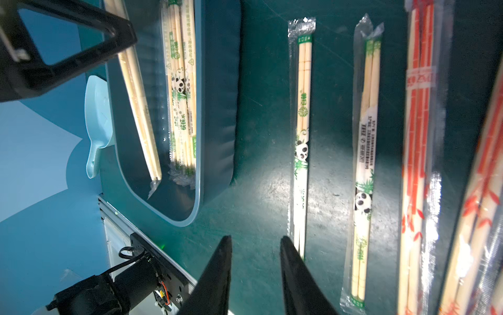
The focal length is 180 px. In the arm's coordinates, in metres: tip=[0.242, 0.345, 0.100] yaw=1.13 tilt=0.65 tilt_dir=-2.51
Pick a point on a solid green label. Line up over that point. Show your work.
Solid green label: at (306, 38)
Where the gripper would land: (303, 194)
Gap right in the picture ≈ -0.003 m
Gap up in the picture ≈ 0.126 m
Picture right, in the arm's axes = (cos(yaw), sin(yaw)) = (cos(1.13), sin(1.13)) = (0.427, 0.904)
Picture up, in the arm's axes = (-sin(yaw), cos(yaw)) = (-0.904, 0.427)
Move = gap right × picture right + gap up × picture up = -0.003 × (0.427, 0.904) + 0.126 × (-0.904, 0.427) = (-0.115, 0.051) m
Goal = tip + move = (0.242, 0.345) + (-0.115, 0.051) = (0.127, 0.396) m
Length of the move = √((-0.115)² + 0.051²) = 0.126 m
Lined up before moving (within 0.02 m)? 0.126 ≥ 0.02, so no
